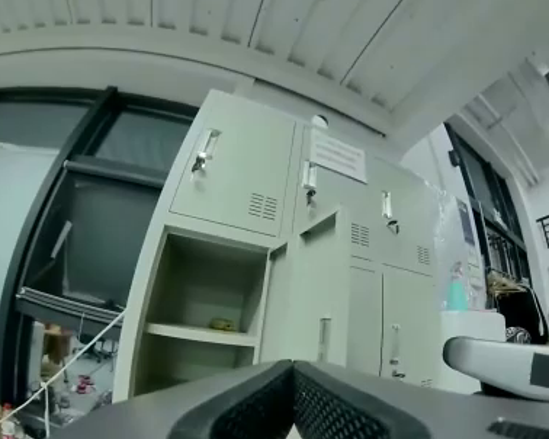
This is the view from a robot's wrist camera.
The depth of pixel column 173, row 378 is 63.8 cm.
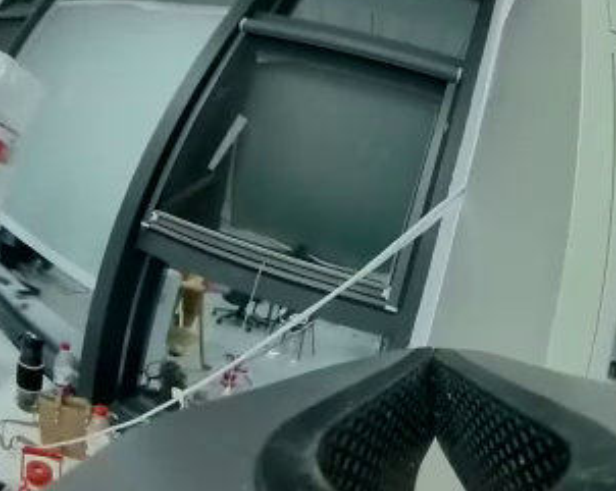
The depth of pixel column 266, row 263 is 92.9 cm.
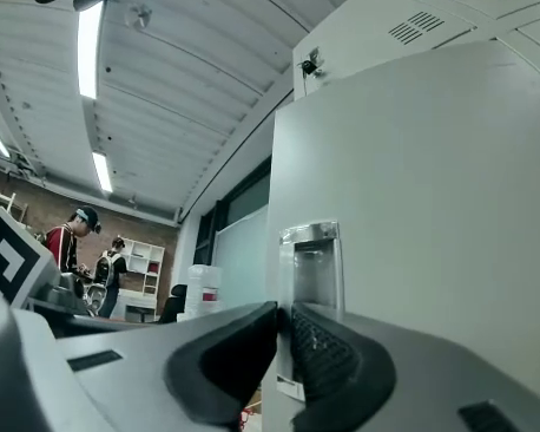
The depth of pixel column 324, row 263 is 10.3 cm.
